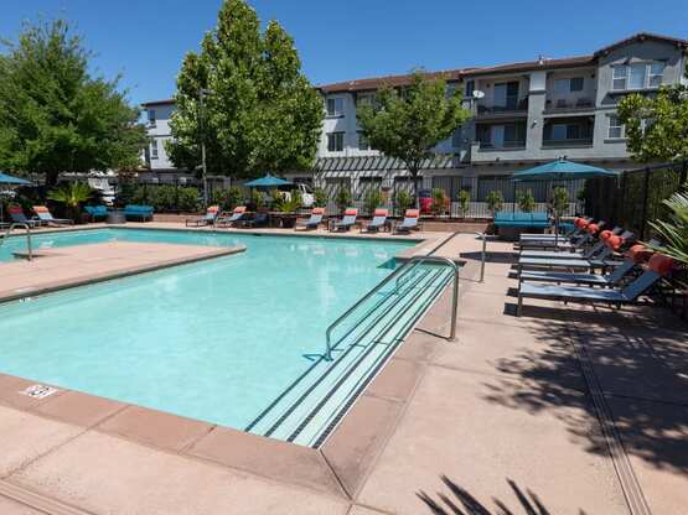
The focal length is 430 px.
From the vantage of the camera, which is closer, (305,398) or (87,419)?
(87,419)

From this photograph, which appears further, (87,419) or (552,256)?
(552,256)

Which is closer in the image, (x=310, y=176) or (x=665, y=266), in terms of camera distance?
(x=665, y=266)

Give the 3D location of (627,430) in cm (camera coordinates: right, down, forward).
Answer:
(212, 129, 322)

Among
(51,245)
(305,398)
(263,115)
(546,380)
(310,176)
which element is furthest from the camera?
(310,176)

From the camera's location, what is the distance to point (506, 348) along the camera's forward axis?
16.2 feet

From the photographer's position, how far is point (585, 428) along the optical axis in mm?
3261

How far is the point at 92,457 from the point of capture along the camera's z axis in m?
2.94

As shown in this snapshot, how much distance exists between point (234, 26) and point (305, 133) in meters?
7.12

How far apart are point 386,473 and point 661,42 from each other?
3640cm

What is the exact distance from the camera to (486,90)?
33854 millimetres

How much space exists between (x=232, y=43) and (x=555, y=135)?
24082 millimetres

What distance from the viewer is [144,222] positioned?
24.2 metres

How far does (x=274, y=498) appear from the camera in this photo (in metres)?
2.53

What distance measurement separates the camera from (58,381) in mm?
5254

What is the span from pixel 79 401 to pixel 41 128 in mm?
21702

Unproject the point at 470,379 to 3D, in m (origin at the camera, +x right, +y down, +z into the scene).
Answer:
(1.20, 1.16, 4.12)

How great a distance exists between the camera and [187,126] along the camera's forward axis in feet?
81.5

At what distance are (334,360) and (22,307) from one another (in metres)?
6.02

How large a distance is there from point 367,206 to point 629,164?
68.6 feet

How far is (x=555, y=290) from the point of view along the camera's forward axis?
619cm

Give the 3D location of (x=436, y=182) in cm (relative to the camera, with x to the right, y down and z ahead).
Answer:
(790, -639, 3673)

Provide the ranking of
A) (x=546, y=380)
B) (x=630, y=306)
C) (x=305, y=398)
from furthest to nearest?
(x=630, y=306)
(x=305, y=398)
(x=546, y=380)
